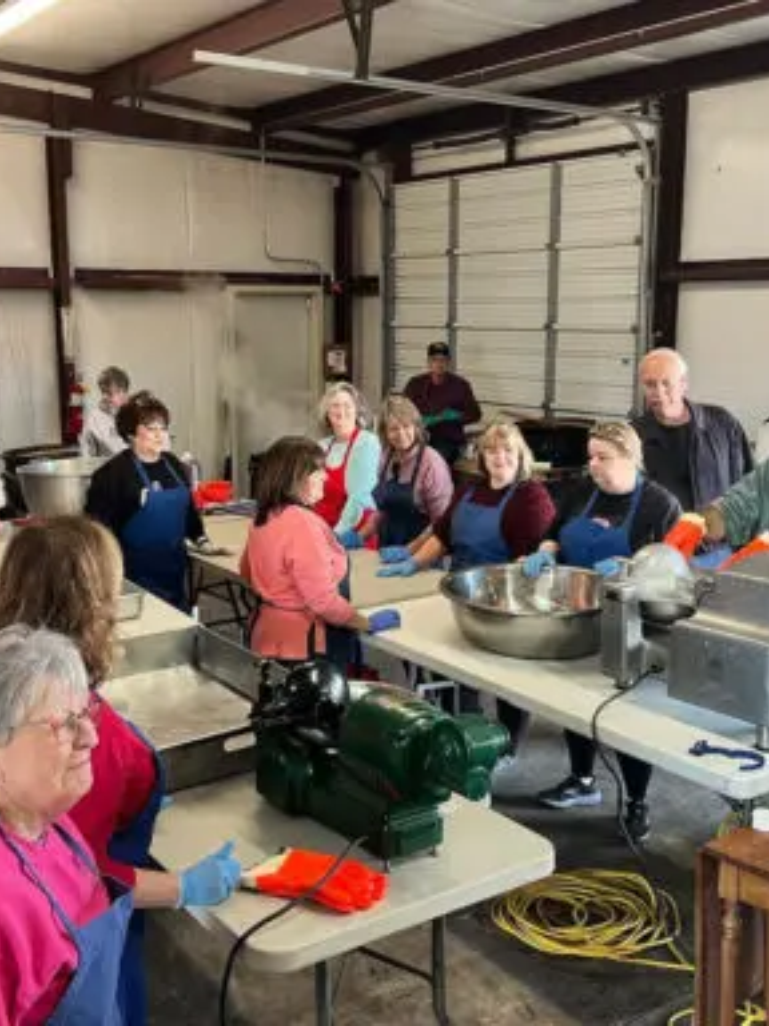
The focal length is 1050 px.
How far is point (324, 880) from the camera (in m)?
1.92
